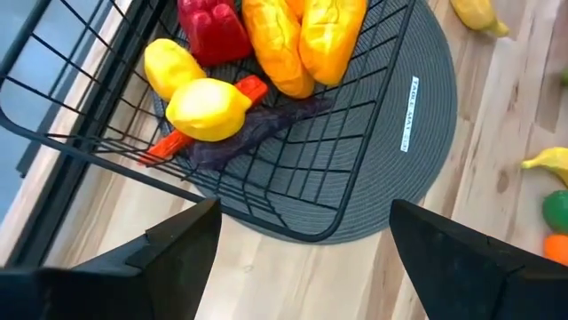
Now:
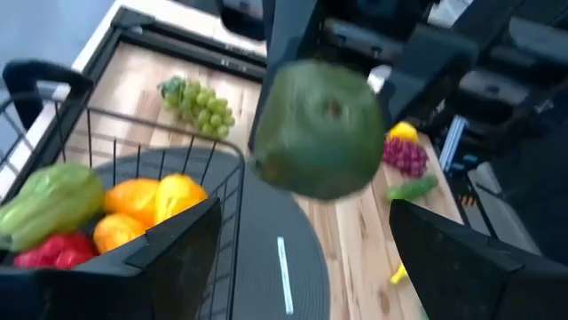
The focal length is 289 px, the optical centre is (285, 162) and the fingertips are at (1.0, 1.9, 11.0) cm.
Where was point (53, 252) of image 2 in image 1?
[211, 1]
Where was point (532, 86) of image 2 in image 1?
out of view
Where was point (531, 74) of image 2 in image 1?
out of view
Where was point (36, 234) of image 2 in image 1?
out of view
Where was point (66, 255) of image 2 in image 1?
[221, 8]
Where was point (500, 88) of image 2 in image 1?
out of view
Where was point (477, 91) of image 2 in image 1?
out of view
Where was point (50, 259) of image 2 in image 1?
[208, 7]
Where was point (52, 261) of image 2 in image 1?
[210, 10]
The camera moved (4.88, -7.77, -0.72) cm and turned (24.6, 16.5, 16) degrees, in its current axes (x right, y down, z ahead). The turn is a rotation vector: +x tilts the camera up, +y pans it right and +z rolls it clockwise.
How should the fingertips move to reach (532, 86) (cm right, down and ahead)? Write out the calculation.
Match in image 1: out of view, so can't triangulate
Depth by eye ~ 15.6 cm
Right of the camera ~ 13.5 cm
Down from the camera ~ -4.2 cm
Offset = (right, down, depth) - fingertips = (13.5, -4.2, 15.6) - (1.0, 1.9, 11.0) = (12.5, -6.1, 4.6) cm
Between the fingers? no
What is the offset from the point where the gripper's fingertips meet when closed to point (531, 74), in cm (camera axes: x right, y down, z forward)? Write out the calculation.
Match in image 1: out of view, so can't triangulate
Depth by eye ~ 14.9 cm
Right of the camera ~ 12.9 cm
Down from the camera ~ -4.6 cm
Offset = (right, down, depth) - fingertips = (12.9, -4.6, 14.9) - (1.0, 1.9, 11.0) = (11.9, -6.5, 3.9) cm
Between the fingers? no
